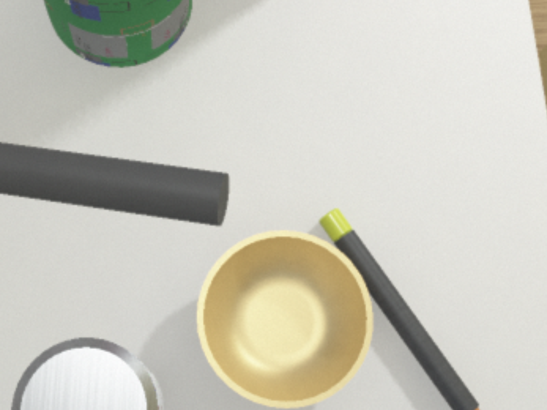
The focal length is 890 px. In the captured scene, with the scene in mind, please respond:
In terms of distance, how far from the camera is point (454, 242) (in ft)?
1.580

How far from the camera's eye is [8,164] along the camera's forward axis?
355 millimetres

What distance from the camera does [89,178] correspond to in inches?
13.81

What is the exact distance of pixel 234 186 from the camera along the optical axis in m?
0.475
